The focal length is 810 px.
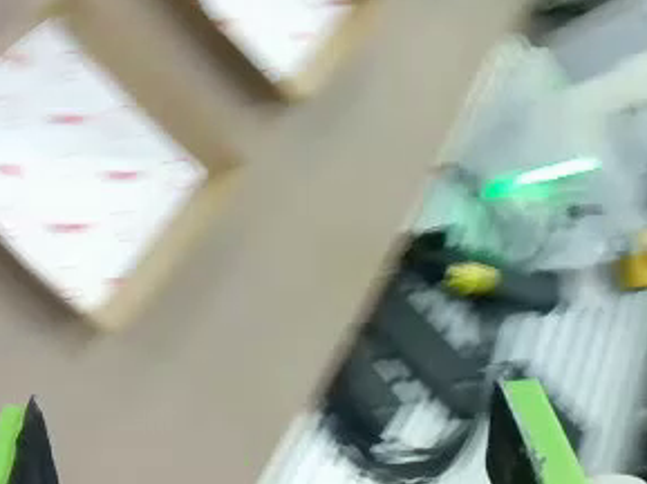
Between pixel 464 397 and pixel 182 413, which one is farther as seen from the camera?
pixel 464 397

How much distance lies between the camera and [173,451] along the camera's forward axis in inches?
16.68

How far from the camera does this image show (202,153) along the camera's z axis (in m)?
0.464

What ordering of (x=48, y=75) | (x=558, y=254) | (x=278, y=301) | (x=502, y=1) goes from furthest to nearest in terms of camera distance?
(x=558, y=254) > (x=502, y=1) > (x=278, y=301) > (x=48, y=75)

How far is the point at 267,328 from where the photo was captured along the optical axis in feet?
1.568

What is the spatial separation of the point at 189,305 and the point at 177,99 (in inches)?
4.58

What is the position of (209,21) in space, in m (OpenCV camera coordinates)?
(-0.071, -0.137, 0.487)

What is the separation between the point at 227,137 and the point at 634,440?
28.99 inches

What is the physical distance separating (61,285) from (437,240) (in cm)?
46.2

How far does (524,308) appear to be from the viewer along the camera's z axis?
33.09 inches

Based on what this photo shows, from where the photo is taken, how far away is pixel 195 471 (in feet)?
1.405

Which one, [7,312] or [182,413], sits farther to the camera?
[182,413]

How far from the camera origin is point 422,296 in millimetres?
764

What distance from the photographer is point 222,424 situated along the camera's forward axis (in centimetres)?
44.6

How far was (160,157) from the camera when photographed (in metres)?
0.456

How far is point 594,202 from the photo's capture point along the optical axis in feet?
2.957

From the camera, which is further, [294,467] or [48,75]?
[294,467]

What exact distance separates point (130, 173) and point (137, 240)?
38 millimetres

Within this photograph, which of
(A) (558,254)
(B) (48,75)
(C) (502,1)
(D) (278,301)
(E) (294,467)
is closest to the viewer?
(B) (48,75)

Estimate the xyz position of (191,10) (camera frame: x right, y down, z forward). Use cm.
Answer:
(-8.2, -14.4, 48.7)

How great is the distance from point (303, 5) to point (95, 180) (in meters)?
0.213

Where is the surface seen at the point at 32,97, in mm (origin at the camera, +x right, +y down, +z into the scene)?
(-157, -76, 413)

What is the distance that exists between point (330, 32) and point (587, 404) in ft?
1.886
